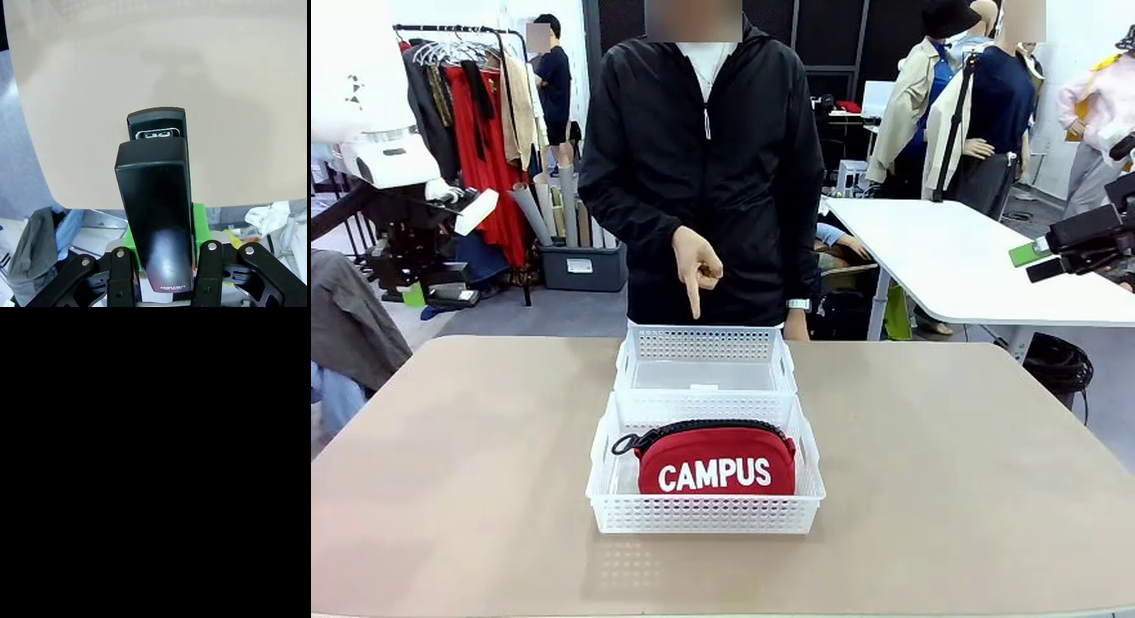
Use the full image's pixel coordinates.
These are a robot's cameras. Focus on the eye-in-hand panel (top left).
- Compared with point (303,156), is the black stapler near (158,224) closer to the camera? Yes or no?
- Yes.
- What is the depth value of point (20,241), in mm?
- 1330 mm.
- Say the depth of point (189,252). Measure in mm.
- 108 mm.
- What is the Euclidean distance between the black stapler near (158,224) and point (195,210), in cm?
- 4.4 cm.
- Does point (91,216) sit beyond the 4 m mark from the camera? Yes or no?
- No.
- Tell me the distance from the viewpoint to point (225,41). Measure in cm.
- 30.1 cm.
